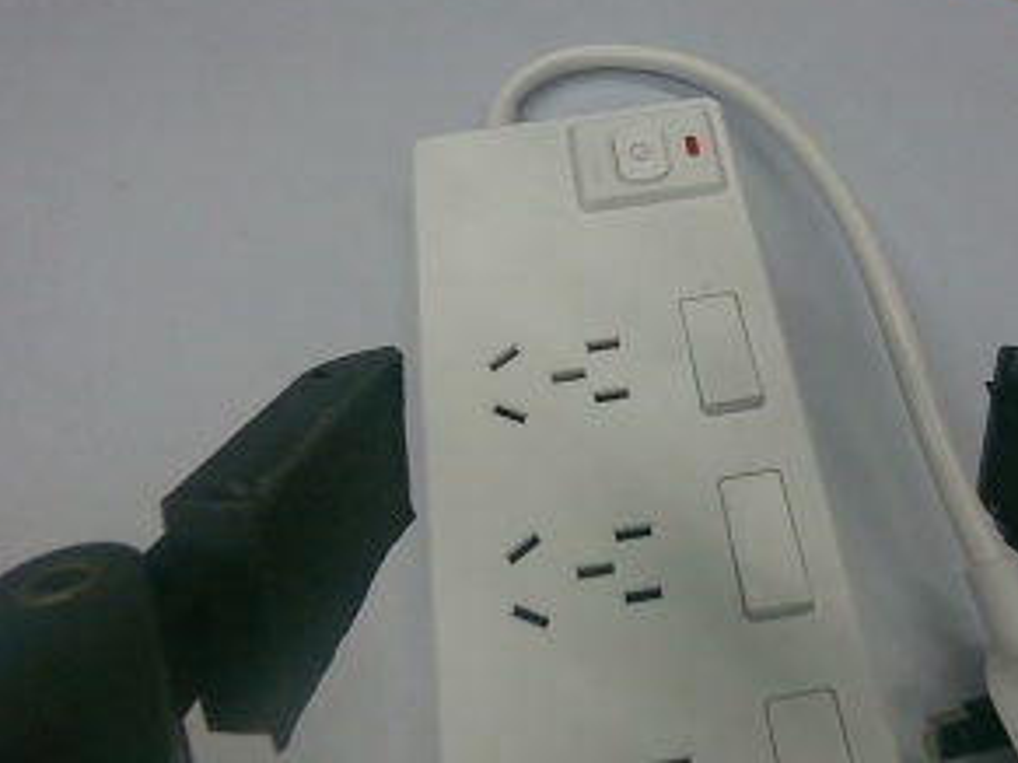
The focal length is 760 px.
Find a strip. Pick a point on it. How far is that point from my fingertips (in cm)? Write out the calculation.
Where the fingertips would meet: pixel (685, 386), depth ≈ 11.2 cm
Strip: pixel (620, 502), depth ≈ 16.1 cm
Forward = object depth - fingertip depth = 16.1 - 11.2 = 4.9 cm
Right of the fingertips ≈ -1.0 cm
Down from the fingertips ≈ 2.7 cm
Total distance = √(forward² + right² + down²) = √(4.9² + (-1.0)² + 2.7²) = 5.7 cm
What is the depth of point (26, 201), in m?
0.232
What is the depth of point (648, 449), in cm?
16.6
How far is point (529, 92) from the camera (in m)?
0.241
